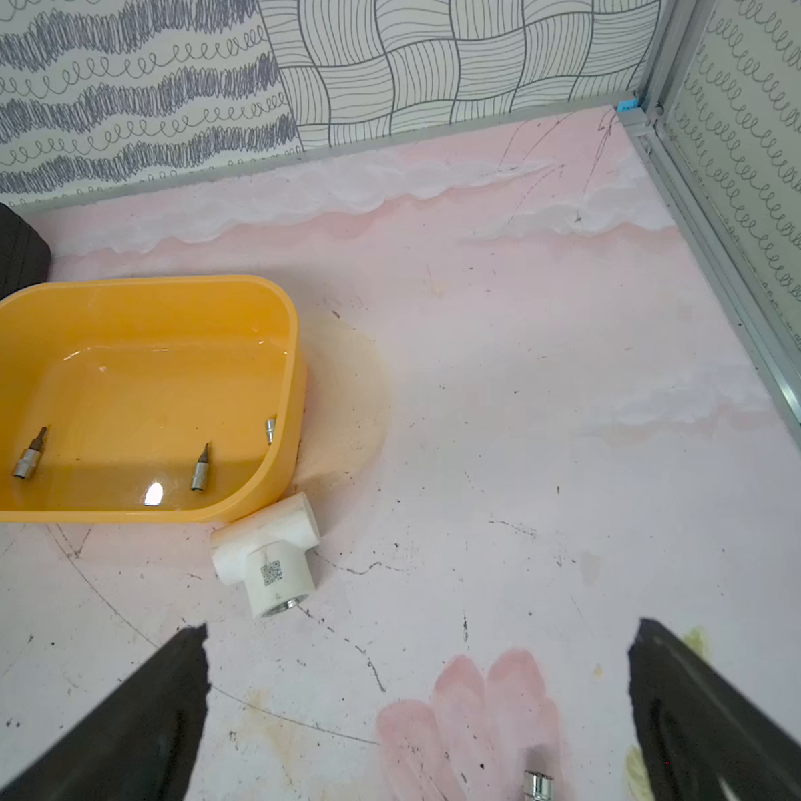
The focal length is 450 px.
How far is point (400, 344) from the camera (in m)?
0.365
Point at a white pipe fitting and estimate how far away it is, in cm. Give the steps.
Position in the image: (261, 546)
Opposite edges: (252, 514), (293, 606)
Size in the image = sqrt((293 - 252)**2 + (606 - 514)**2) = 101 px
Actual size ~ 5.7 cm
Depth = focal length * actual size / size in the image = 450 * 5.7 / 101 = 25.4 cm
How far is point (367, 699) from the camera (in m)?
0.264
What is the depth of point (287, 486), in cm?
32.0
